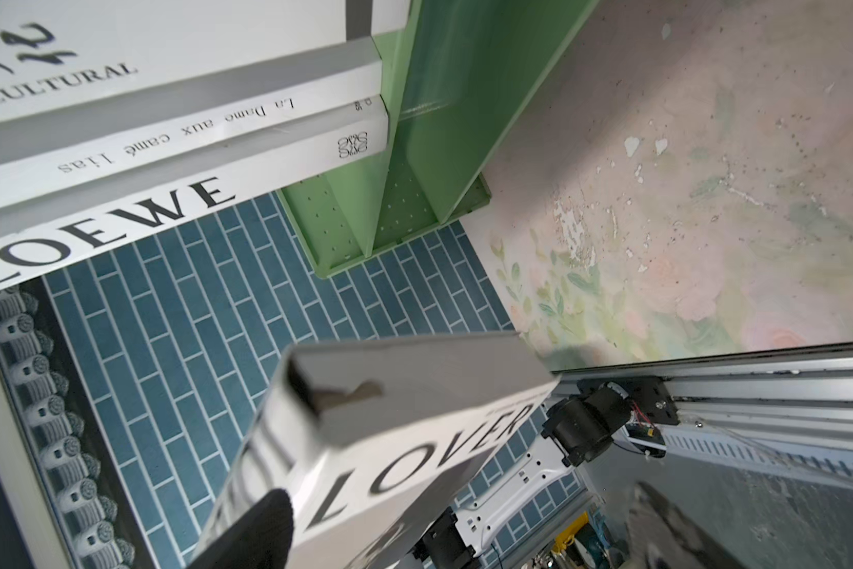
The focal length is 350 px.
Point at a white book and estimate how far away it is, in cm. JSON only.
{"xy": [81, 235], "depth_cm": 20.1}
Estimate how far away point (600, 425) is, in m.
0.530
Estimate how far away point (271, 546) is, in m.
0.084
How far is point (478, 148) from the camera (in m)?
0.439
